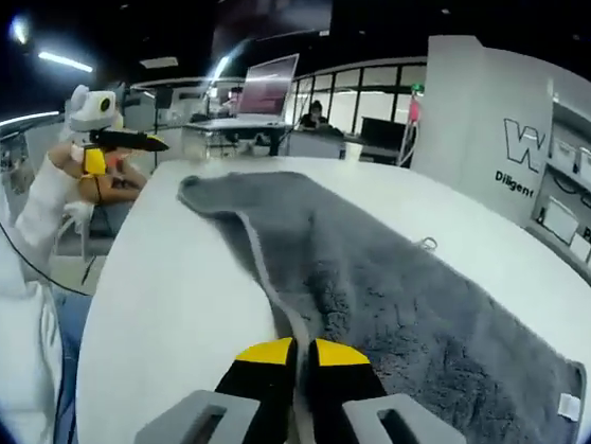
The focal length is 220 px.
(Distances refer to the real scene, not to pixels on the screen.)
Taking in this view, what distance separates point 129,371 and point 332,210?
1.128 feet

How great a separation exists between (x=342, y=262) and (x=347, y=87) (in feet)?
17.491

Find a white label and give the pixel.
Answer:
(569, 406)

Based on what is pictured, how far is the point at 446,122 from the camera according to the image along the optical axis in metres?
2.079

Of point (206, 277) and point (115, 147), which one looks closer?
point (206, 277)

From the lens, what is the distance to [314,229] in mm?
296

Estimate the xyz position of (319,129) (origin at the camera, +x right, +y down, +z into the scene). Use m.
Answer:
(0.322, -1.258, 2.866)

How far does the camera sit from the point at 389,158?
8.931ft

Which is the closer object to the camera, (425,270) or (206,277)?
(206,277)

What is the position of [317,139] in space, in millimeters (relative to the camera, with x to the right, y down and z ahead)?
(244, -937, 2413)

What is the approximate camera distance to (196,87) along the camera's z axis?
516.9cm

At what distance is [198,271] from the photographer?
20.6 cm

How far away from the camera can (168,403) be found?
0.086 meters

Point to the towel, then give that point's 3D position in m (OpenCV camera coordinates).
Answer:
(399, 302), at (0.097, 0.073, 0.182)

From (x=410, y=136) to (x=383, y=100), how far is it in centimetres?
175.6

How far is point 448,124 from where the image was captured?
2.063 meters

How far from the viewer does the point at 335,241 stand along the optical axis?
0.274 m

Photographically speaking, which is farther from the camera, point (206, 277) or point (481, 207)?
point (481, 207)

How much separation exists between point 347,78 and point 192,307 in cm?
553.6
